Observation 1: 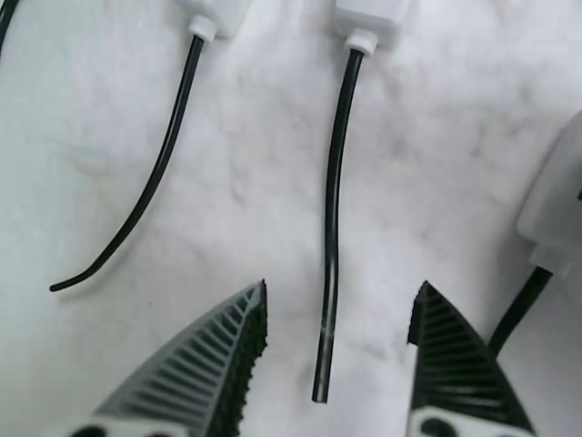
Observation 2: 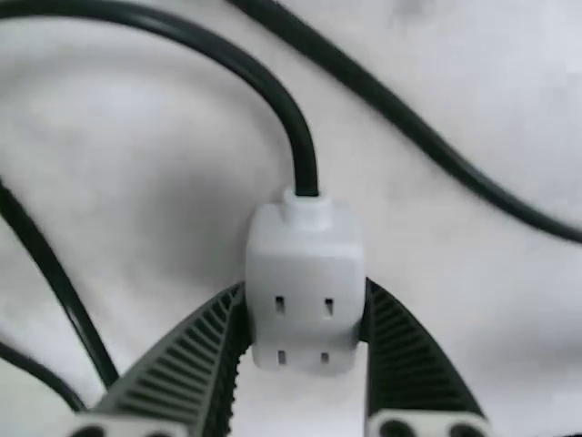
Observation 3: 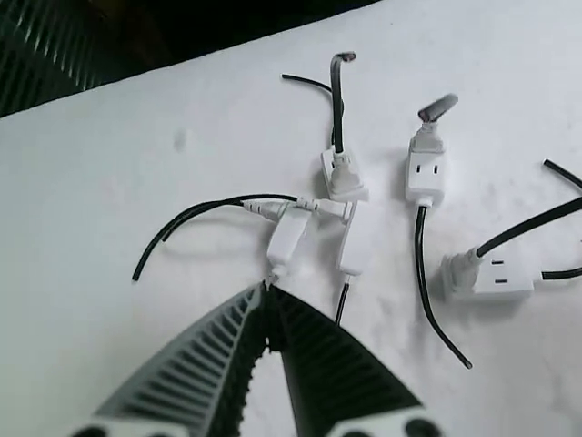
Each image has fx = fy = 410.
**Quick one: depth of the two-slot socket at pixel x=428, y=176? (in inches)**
approximately 11.1in

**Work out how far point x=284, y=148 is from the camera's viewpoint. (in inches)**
approximately 13.1in

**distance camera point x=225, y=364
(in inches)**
approximately 3.6in

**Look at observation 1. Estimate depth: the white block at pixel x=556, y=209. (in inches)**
approximately 5.3in

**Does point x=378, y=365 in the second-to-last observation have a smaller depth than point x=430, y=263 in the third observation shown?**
yep

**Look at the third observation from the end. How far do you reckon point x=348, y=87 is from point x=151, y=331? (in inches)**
approximately 4.7in

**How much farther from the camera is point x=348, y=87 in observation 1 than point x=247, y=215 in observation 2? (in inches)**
1.6in

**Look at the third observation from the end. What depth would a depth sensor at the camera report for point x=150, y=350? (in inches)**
approximately 6.5in

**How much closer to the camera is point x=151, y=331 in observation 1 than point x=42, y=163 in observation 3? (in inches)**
8.8in

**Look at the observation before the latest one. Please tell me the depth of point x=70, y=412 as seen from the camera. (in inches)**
approximately 7.3in

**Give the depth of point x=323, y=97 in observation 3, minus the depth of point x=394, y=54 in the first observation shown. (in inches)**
7.8in

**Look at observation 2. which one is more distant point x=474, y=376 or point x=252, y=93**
point x=474, y=376

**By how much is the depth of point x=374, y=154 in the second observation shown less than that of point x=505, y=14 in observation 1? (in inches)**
1.9in

